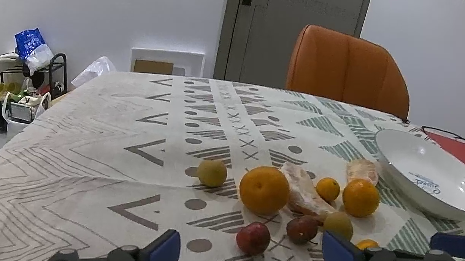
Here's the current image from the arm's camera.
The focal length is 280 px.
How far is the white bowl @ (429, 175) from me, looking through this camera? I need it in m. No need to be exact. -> 0.38 m
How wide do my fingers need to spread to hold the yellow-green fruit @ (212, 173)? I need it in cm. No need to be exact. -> 3 cm
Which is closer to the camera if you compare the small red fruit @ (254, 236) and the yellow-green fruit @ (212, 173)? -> the small red fruit
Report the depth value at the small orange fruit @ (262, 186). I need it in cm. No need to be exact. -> 23 cm
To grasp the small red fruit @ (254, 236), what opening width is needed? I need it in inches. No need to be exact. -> 1 in
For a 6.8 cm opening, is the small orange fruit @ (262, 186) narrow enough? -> yep
